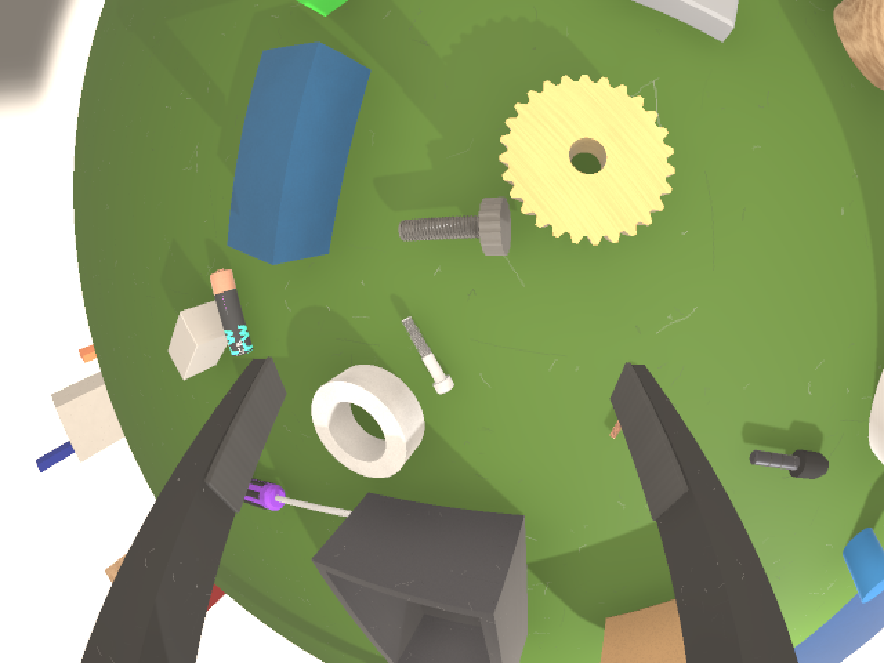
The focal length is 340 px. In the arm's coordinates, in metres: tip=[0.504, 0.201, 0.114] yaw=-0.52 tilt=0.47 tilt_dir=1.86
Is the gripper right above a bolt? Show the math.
Bolt: pixel (428, 358)
Going straight down, the gripper lands at: (495, 323)
Gap right in the image ≈ -0.024 m
Gap up in the image ≈ -0.016 m
Image right, in the arm's axes = (cos(yaw), sin(yaw)) = (cos(-0.52), sin(-0.52)) = (0.868, -0.497)
Image up, in the arm's axes = (-sin(yaw), cos(yaw)) = (0.497, 0.868)
Move = gap right * image right + gap up * image up = -0.024 * (0.868, -0.497) + (-0.016) * (0.497, 0.868) = (-0.029, -0.002) m
Target = tip + move = (0.504, 0.201) + (-0.029, -0.002) = (0.475, 0.199) m
Distance to move = sqrt((-0.029)^2 + (-0.002)^2) = 0.029 m
Lined up (within 0.02 m)? 0.029 >= 0.02, so no
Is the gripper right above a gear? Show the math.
Gear: pixel (589, 127)
Going straight down, the gripper lands at: (495, 323)
Gap right in the image ≈ 0.030 m
Gap up in the image ≈ 0.067 m
Image right, in the arm's axes = (cos(yaw), sin(yaw)) = (cos(-0.52), sin(-0.52)) = (0.868, -0.497)
Image up, in the arm's axes = (-sin(yaw), cos(yaw)) = (0.497, 0.868)
Move = gap right * image right + gap up * image up = 0.030 * (0.868, -0.497) + 0.067 * (0.497, 0.868) = (0.059, 0.043) m
Target = tip + move = (0.504, 0.201) + (0.059, 0.043) = (0.563, 0.244) m
Distance to move = sqrt(0.059^2 + 0.043^2) = 0.073 m
Lined up (within 0.02 m)? 0.073 >= 0.02, so no
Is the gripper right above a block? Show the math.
Block: pixel (294, 152)
Going straight down, the gripper lands at: (495, 323)
Gap right in the image ≈ -0.065 m
Gap up in the image ≈ 0.064 m
Image right, in the arm's axes = (cos(yaw), sin(yaw)) = (cos(-0.52), sin(-0.52)) = (0.868, -0.497)
Image up, in the arm's axes = (-sin(yaw), cos(yaw)) = (0.497, 0.868)
Move = gap right * image right + gap up * image up = -0.065 * (0.868, -0.497) + 0.064 * (0.497, 0.868) = (-0.025, 0.088) m
Target = tip + move = (0.504, 0.201) + (-0.025, 0.088) = (0.479, 0.289) m
Distance to move = sqrt((-0.025)^2 + 0.088^2) = 0.091 m
Lined up (within 0.02 m)? 0.091 >= 0.02, so no
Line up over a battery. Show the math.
Battery: pixel (231, 312)
Going straight down, the gripper lands at: (495, 323)
Gap right in the image ≈ -0.145 m
Gap up in the image ≈ -0.008 m, ignoring height (the point only appears above the landing spot because of the viewpoint)
Image right, in the arm's axes = (cos(yaw), sin(yaw)) = (cos(-0.52), sin(-0.52)) = (0.868, -0.497)
Image up, in the arm's axes = (-sin(yaw), cos(yaw)) = (0.497, 0.868)
Move = gap right * image right + gap up * image up = -0.145 * (0.868, -0.497) + (-0.008) * (0.497, 0.868) = (-0.130, 0.065) m
Target = tip + move = (0.504, 0.201) + (-0.130, 0.065) = (0.374, 0.266) m
Distance to move = sqrt((-0.130)^2 + 0.065^2) = 0.145 m
Lined up already (within 0.02 m)? 0.145 >= 0.02, so no
